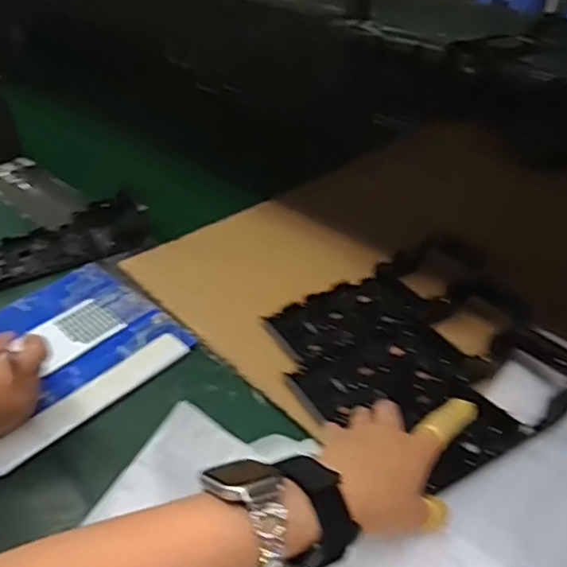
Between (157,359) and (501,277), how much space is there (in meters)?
0.486

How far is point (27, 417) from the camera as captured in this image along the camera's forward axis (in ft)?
1.733

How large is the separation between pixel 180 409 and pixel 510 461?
0.249m

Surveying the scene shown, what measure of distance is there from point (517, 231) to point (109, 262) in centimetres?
53.2

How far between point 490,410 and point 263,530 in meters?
0.254

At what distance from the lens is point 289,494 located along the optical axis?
0.327 metres

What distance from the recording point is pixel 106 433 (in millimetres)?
528

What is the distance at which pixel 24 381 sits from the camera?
48.5cm

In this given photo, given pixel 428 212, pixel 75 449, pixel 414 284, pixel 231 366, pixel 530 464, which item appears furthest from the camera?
pixel 428 212

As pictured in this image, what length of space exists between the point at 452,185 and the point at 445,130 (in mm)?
81

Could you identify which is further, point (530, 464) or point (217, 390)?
point (217, 390)

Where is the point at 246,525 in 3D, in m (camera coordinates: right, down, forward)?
(-0.018, 0.121, 0.310)

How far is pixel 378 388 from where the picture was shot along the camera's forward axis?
0.535 metres

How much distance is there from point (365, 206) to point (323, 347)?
0.357 meters

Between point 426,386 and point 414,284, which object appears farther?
point 414,284

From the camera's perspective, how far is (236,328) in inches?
23.85

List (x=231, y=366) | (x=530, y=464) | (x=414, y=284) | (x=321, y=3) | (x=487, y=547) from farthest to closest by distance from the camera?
1. (x=321, y=3)
2. (x=414, y=284)
3. (x=231, y=366)
4. (x=530, y=464)
5. (x=487, y=547)

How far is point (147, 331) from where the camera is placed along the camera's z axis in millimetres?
612

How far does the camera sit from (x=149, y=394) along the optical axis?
1.822ft

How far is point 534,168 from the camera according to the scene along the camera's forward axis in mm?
858

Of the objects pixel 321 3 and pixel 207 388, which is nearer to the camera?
pixel 207 388

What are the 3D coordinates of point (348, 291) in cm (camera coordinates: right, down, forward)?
(6.7, 0.8, 64.4)

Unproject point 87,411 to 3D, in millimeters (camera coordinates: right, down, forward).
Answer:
(-172, 112, 541)
